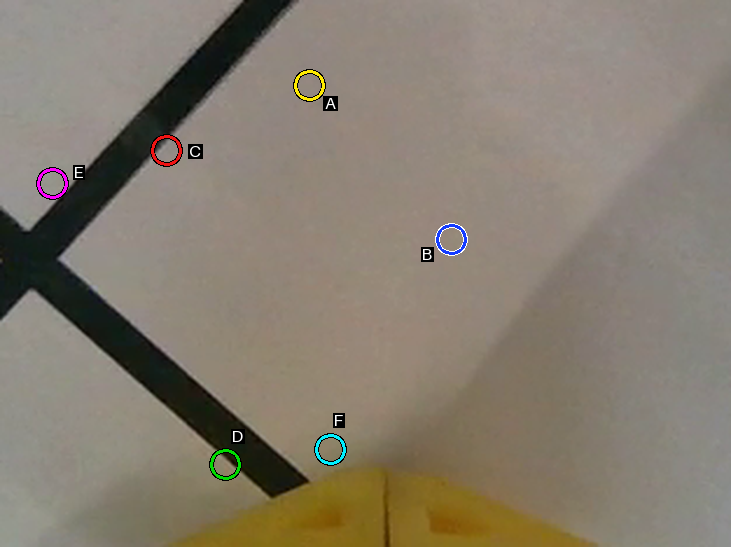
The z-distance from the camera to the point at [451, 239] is 9.4 cm.
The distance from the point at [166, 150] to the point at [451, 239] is 3.0 cm.
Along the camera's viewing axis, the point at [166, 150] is 9.0 cm out.
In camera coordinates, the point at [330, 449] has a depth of 9.7 cm.
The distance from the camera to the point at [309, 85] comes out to 9.0 cm.
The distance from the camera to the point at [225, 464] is 9.6 cm.
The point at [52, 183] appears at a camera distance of 9.0 cm.
